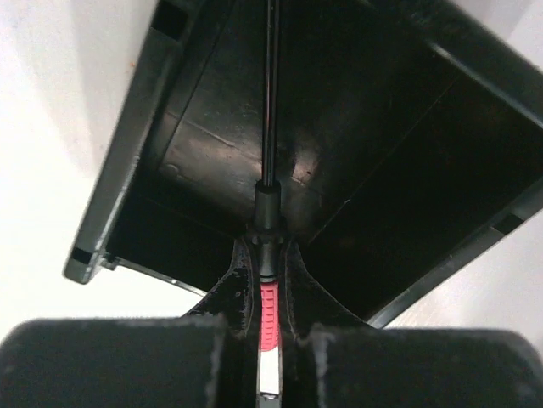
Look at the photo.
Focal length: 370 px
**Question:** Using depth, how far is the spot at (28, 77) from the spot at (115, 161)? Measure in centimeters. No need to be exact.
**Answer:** around 10 centimeters

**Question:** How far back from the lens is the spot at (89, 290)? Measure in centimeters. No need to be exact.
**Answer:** around 27 centimeters

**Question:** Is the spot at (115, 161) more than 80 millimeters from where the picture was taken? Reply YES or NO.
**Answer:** YES

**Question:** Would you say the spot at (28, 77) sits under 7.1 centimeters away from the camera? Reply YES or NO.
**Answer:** NO

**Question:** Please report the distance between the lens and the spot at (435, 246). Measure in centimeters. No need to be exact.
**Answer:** around 13 centimeters

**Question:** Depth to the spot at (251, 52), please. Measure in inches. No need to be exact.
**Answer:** around 6 inches

